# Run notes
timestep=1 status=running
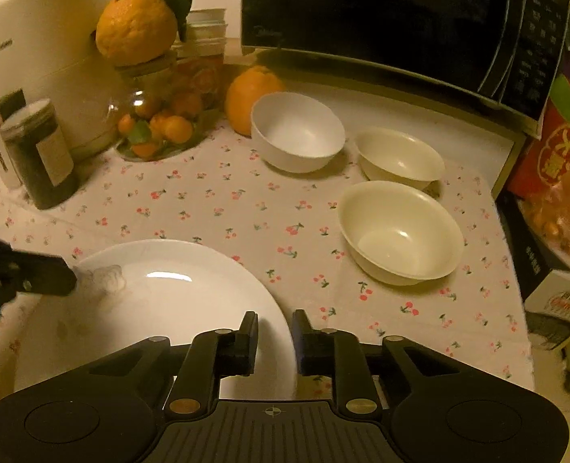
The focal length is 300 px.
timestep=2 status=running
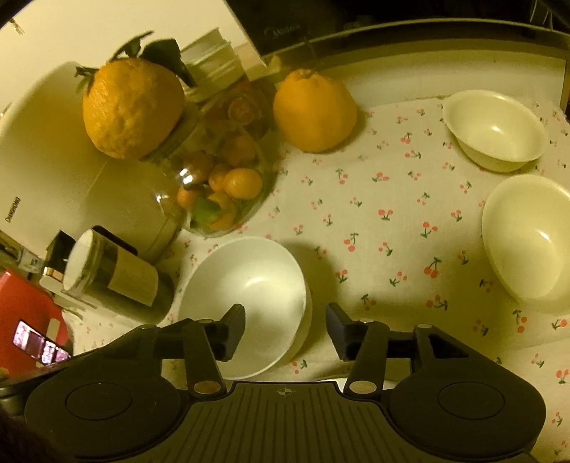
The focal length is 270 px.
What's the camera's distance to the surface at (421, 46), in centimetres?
23.0 cm
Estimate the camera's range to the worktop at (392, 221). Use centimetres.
22.6 cm
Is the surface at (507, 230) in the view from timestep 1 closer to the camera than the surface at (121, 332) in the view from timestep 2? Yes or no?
No
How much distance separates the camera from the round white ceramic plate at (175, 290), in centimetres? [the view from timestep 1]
17.9 cm
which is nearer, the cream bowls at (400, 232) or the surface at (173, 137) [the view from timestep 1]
The cream bowls at (400, 232)
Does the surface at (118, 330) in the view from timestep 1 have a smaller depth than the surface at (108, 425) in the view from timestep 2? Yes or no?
No
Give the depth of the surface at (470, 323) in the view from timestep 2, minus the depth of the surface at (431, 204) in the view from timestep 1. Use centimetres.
-10.8 cm
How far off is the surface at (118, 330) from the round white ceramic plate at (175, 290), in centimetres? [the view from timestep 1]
4.7 cm
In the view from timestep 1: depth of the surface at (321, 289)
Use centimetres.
23.9 cm
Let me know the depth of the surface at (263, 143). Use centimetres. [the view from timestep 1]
31.4 cm
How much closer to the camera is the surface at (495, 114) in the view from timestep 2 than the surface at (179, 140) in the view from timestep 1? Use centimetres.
16.0 cm
